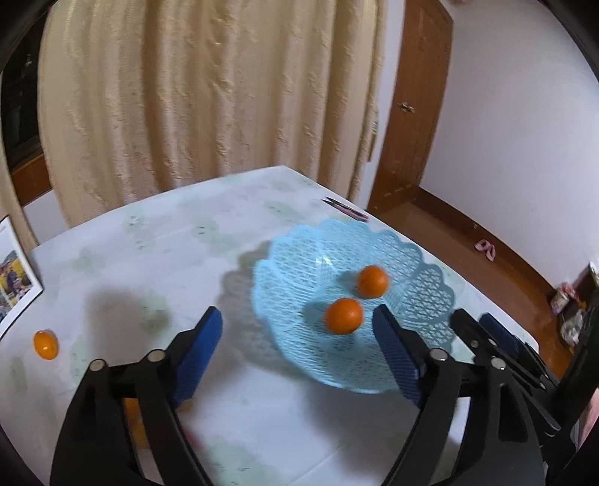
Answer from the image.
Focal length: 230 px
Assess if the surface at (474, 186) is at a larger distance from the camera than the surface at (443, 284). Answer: yes
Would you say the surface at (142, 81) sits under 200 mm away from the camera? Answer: no
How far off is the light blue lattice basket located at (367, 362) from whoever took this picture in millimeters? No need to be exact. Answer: approximately 198 mm
